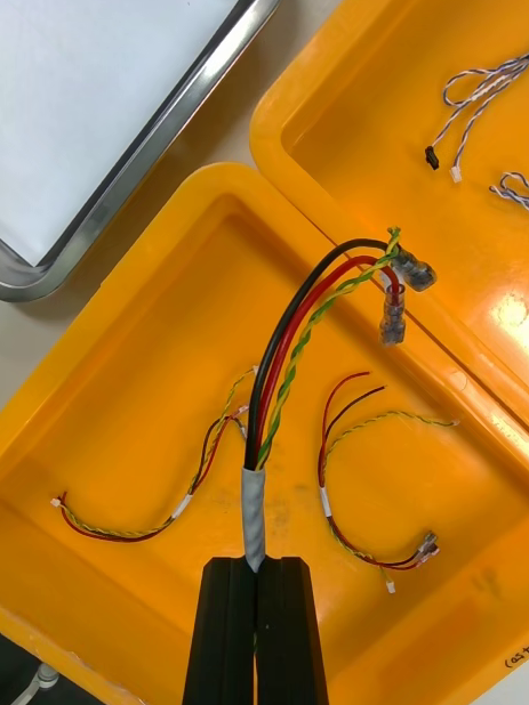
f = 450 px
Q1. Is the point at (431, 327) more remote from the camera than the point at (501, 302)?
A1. No.

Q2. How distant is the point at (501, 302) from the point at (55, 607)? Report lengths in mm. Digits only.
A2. 355

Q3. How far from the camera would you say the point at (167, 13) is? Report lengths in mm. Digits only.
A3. 251

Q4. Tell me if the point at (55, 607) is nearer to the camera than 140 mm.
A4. No.

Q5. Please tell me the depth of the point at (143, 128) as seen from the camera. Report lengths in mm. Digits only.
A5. 265

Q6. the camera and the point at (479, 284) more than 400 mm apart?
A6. No.

